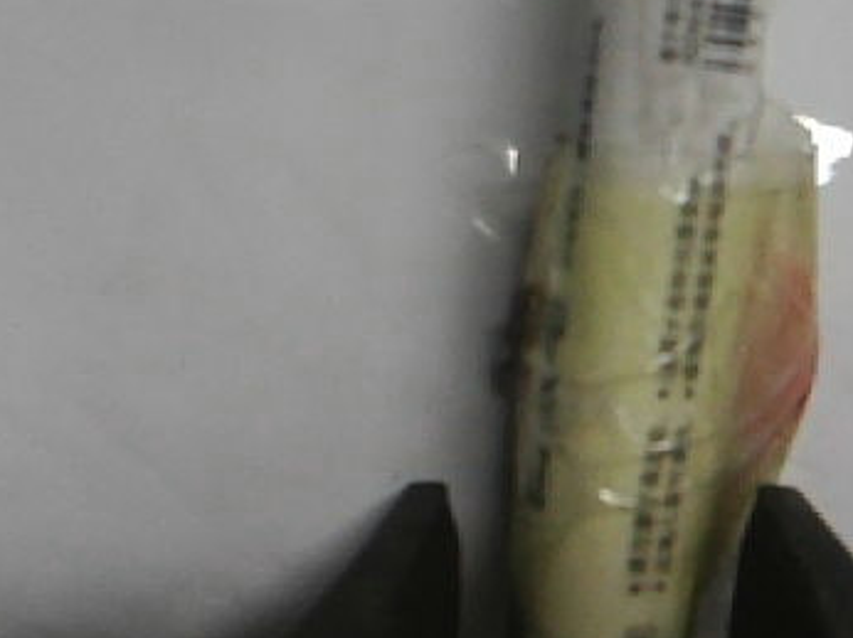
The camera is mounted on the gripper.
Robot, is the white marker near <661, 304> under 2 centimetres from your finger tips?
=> No
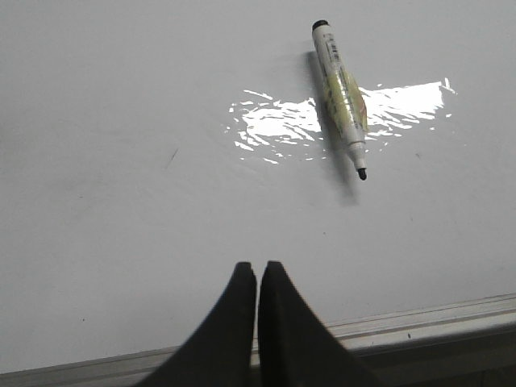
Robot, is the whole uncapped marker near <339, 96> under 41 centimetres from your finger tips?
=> Yes
